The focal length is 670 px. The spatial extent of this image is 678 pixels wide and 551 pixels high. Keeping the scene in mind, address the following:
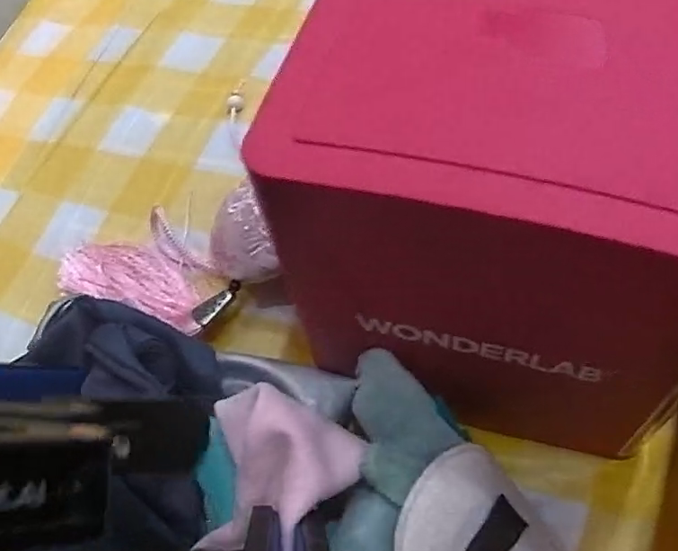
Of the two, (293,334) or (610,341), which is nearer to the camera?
(610,341)

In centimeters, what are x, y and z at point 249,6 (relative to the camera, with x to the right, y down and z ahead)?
(-4.7, -15.1, 35.3)

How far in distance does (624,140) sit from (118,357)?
0.475ft

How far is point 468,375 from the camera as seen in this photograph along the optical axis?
0.179 meters

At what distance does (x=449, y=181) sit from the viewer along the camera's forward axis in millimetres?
125

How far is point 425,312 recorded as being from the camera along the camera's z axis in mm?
158

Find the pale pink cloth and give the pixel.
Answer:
[300,453]

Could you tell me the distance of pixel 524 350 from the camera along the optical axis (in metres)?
0.158

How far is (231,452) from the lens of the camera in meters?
0.167

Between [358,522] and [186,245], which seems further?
[186,245]

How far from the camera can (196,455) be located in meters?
0.159

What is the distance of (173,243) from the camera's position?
0.874 ft

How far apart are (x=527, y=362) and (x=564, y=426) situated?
1.54 inches

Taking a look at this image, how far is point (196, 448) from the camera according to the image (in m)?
0.159

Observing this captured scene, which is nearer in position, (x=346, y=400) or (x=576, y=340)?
(x=576, y=340)

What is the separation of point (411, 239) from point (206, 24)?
26.4cm

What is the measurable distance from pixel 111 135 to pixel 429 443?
224 millimetres

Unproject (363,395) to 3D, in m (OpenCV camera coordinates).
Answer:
(0.006, 0.031, 0.176)
